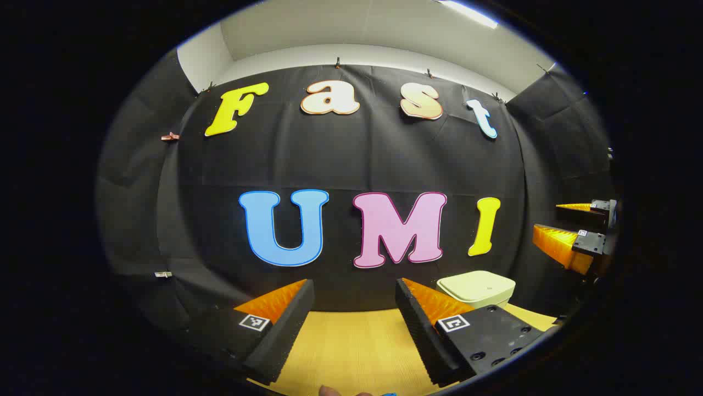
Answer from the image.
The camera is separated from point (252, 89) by 56.5 cm.
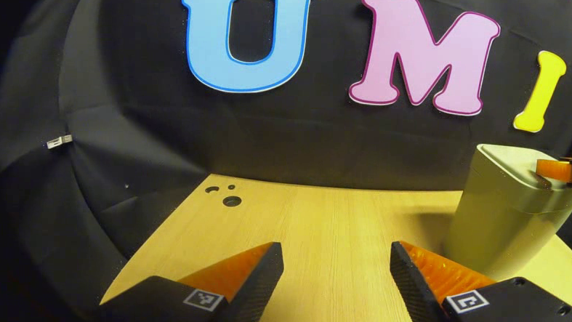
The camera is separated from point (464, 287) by 6.8 cm.
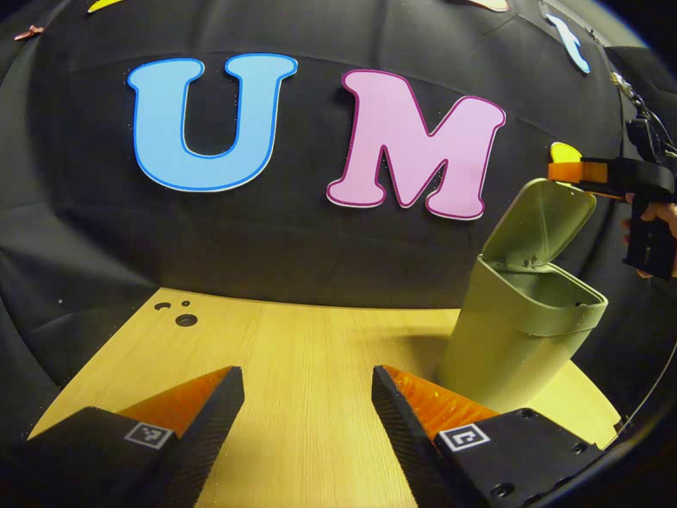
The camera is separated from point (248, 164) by 45.5 cm.
